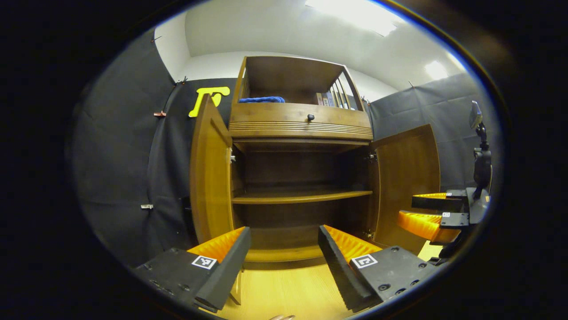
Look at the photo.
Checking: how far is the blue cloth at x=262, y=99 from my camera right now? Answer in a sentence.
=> The depth is 0.526 metres.
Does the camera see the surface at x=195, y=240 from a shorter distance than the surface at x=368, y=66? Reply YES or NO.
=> YES
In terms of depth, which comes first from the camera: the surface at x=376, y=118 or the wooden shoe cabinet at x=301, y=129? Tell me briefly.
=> the wooden shoe cabinet at x=301, y=129
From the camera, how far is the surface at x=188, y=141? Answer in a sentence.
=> That's 0.798 metres.
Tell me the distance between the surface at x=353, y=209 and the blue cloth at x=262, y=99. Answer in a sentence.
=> It's about 0.716 metres.
